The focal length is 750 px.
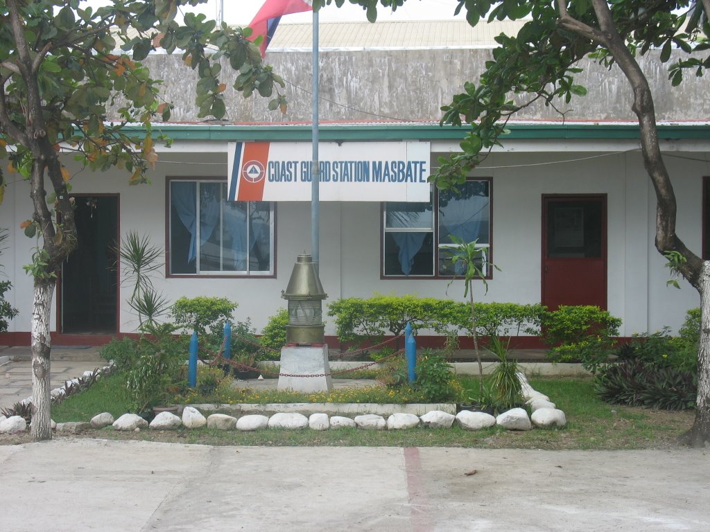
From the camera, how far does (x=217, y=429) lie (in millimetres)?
7633

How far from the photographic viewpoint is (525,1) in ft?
24.3

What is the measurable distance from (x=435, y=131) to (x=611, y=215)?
3405 mm

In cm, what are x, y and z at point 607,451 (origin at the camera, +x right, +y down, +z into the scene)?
(232, 171, 687)

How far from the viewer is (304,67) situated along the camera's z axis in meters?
13.1

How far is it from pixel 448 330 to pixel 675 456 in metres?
5.51

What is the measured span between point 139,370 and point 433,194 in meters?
6.15

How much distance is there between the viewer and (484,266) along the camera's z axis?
11961 millimetres

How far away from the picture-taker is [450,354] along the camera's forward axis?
34.0 feet

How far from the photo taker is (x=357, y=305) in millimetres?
11141

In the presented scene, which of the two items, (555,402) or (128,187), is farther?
(128,187)

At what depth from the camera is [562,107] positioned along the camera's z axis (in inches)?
496

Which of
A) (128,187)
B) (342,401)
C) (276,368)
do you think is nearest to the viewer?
(342,401)

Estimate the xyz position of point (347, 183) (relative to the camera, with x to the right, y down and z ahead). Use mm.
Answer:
(-109, -1245, 11242)

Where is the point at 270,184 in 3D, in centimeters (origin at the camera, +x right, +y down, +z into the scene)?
(-128, -123, 1127)

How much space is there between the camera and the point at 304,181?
1129 cm

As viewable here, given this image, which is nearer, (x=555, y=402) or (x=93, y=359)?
(x=555, y=402)

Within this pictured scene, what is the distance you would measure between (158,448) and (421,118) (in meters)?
7.90

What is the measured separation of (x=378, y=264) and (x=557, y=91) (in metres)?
4.89

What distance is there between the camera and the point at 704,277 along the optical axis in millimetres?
6895

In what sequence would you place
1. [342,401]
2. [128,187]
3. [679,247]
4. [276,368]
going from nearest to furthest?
[679,247] < [342,401] < [276,368] < [128,187]

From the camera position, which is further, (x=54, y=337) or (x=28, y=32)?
(x=54, y=337)

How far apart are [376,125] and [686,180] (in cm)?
514
